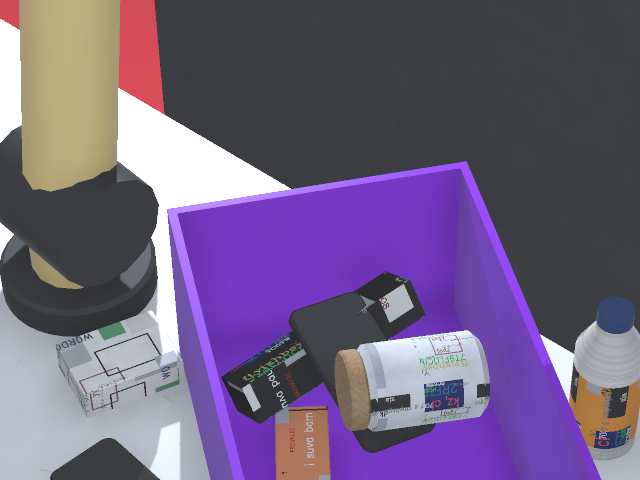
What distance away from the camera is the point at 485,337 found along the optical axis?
5.536 feet

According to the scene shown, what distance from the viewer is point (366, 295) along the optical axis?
5.535 ft

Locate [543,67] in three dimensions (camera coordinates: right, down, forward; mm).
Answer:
(241, -186, 2122)

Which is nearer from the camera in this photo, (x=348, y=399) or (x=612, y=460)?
(x=348, y=399)

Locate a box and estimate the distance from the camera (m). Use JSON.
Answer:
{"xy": [120, 363], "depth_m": 1.709}

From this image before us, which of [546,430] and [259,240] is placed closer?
[546,430]

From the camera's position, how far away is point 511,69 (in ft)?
7.08

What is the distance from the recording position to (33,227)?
1708 millimetres

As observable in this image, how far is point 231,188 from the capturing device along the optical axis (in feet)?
6.29

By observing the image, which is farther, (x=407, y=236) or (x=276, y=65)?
(x=276, y=65)

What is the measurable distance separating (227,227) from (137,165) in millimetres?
304

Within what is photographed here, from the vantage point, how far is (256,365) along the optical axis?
65.02 inches

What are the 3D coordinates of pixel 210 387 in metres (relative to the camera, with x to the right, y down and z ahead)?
(-0.084, 0.113, 1.503)

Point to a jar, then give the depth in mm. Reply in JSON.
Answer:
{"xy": [412, 381], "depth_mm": 1548}

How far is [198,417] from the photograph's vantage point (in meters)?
1.67

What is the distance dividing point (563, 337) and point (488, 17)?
432mm

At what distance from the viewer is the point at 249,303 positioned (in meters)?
1.73

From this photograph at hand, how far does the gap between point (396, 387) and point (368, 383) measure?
0.02 meters

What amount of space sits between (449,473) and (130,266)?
35.8cm
